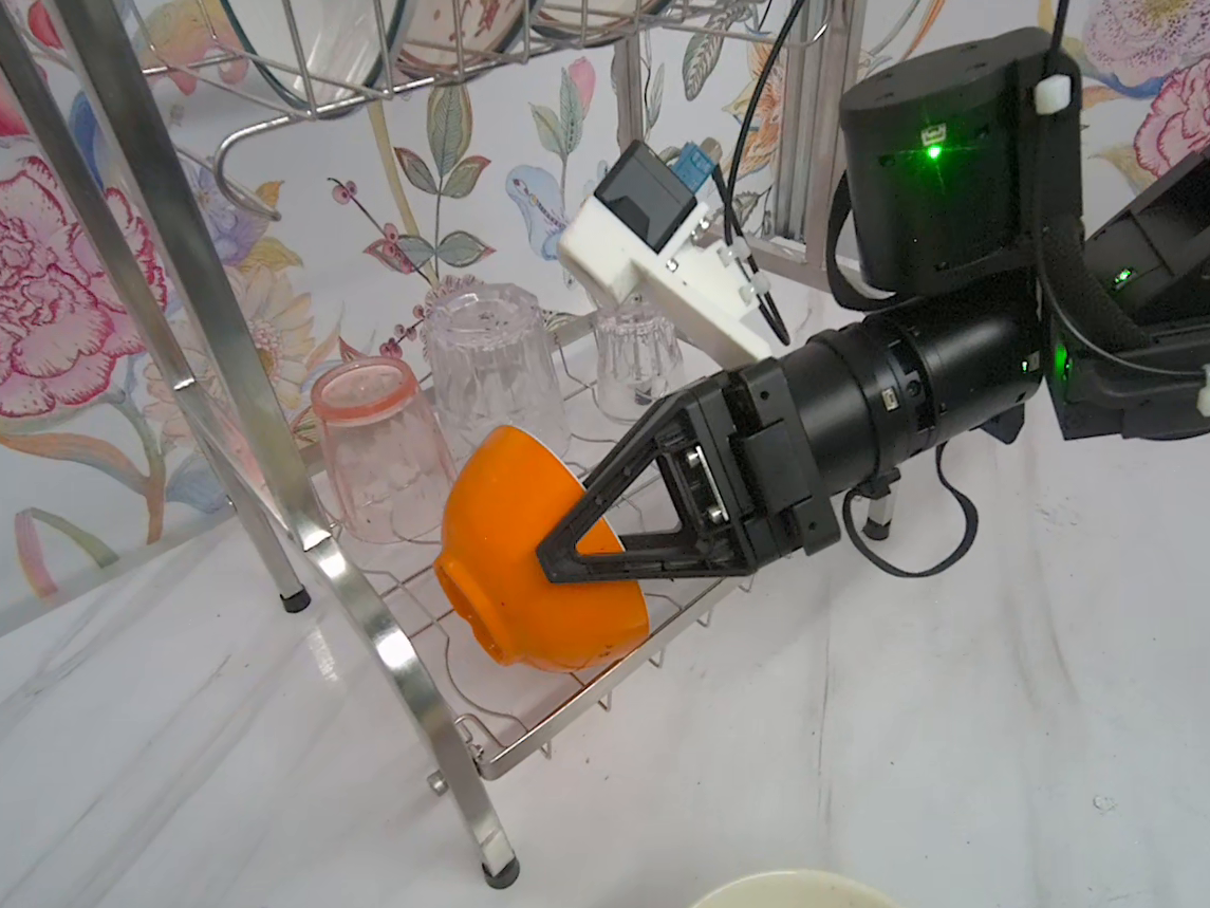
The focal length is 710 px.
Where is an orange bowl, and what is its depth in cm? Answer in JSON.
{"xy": [551, 625], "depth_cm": 28.9}
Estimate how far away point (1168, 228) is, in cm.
24.3
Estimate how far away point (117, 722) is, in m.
0.399
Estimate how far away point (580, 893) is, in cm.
32.2
